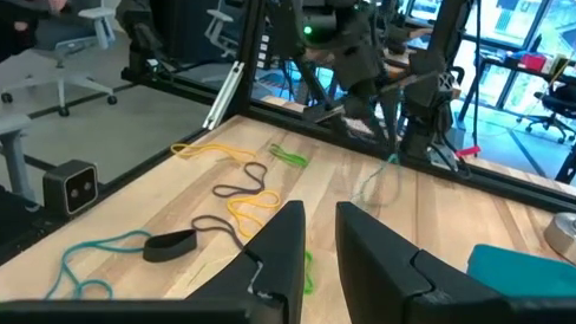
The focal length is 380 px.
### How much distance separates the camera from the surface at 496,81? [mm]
about 4449 millimetres

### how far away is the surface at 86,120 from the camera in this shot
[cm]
about 252.8 centimetres

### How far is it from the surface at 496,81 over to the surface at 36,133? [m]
about 4.569 metres

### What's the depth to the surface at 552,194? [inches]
about 28.7 inches

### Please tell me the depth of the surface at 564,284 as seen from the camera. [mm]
about 413 millimetres

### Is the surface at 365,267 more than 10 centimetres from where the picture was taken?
no

